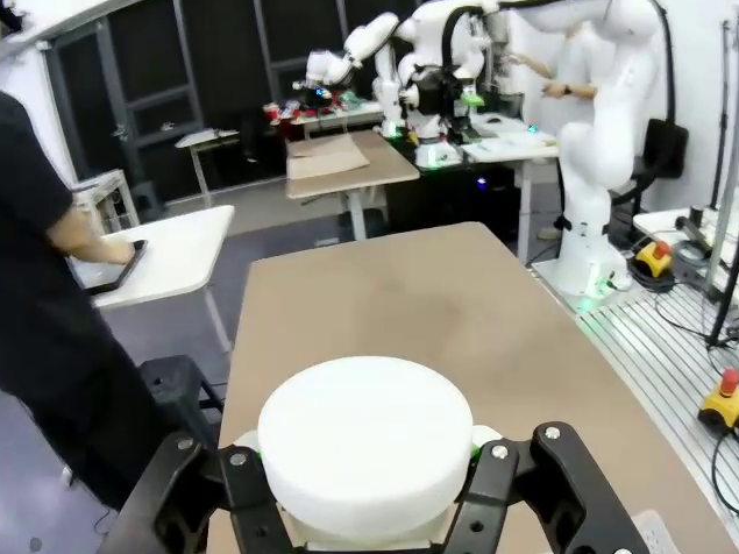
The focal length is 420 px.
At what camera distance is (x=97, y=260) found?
88.4 centimetres

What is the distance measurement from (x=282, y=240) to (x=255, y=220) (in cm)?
62.5

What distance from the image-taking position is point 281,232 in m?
3.44

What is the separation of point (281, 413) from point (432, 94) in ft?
2.22

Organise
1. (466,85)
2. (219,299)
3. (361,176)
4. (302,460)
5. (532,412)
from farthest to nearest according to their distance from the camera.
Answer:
(219,299) → (361,176) → (466,85) → (532,412) → (302,460)

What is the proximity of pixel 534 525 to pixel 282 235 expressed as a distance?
3185mm

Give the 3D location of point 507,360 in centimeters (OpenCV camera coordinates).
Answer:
(21.4, 12.8, 61.9)

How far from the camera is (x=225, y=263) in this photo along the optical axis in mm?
3084

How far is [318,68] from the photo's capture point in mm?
1768

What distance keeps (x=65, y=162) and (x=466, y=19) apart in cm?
477.2

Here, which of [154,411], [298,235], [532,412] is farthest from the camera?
[298,235]

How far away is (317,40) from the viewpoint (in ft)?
13.54

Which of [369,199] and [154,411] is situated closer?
[154,411]

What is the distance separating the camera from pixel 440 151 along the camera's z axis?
75.26 inches

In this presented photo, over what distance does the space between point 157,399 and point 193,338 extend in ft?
3.71

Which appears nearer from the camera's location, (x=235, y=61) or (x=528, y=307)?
(x=528, y=307)

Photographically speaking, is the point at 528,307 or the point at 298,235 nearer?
the point at 528,307

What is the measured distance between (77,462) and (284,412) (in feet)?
3.82

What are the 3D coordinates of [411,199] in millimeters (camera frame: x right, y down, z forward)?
(212, -392, 2101)

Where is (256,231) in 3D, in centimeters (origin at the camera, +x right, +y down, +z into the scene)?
(-97.5, -39.9, 354.0)

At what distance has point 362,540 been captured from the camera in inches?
3.21

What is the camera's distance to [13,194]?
0.55 metres

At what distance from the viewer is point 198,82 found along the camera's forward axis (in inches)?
158.90
